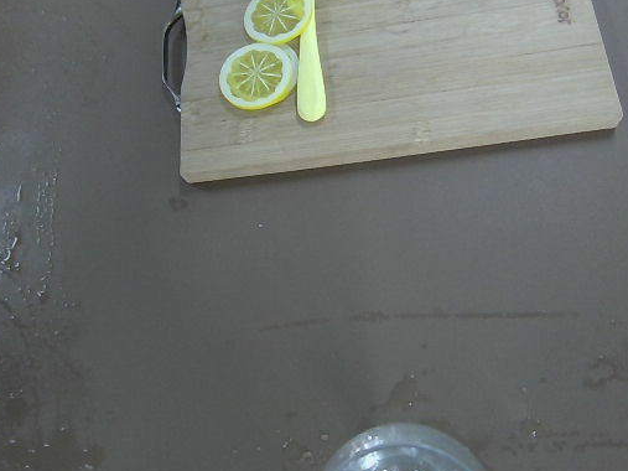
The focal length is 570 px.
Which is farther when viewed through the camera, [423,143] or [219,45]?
[219,45]

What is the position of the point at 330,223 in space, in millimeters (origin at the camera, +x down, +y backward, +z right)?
(-9, -427, 12)

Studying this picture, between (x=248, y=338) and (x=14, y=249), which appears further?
(x=14, y=249)

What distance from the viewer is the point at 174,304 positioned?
42.5cm

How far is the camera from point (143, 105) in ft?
1.61

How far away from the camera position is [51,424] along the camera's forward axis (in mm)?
410

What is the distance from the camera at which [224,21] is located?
1.588 feet

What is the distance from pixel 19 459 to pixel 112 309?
119 mm

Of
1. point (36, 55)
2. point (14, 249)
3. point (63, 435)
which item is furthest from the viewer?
point (36, 55)

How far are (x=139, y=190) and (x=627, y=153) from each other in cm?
37.1

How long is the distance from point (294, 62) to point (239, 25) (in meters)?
0.07

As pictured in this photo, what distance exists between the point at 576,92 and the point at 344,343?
0.25m

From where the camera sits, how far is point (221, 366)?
15.91 inches

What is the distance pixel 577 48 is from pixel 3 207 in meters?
0.47

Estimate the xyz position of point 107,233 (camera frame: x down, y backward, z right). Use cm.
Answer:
(-0.1, -45.5, -16.1)

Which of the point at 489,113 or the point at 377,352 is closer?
the point at 377,352

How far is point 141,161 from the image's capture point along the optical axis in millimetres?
472

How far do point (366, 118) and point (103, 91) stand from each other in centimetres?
23.2

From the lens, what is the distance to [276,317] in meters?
0.41

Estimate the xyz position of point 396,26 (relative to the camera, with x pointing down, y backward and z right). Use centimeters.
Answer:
(-16.6, -45.6, 6.6)

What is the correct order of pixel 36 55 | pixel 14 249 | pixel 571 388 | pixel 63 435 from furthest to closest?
pixel 36 55 → pixel 14 249 → pixel 63 435 → pixel 571 388

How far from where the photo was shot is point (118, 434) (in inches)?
15.73

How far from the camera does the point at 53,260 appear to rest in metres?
0.45
